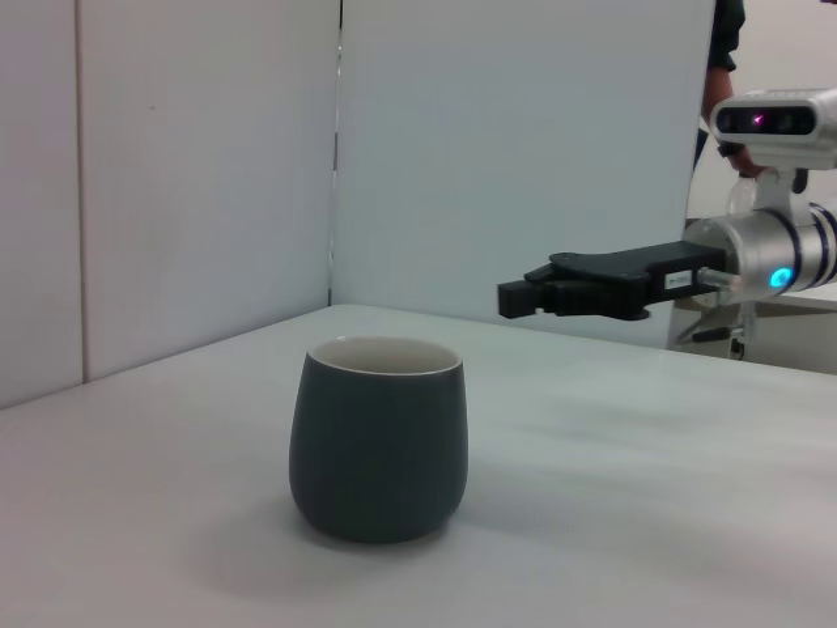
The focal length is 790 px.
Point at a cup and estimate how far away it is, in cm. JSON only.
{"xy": [379, 437], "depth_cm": 37.7}
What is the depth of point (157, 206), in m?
0.662
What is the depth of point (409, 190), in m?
0.913
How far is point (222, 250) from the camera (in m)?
0.757
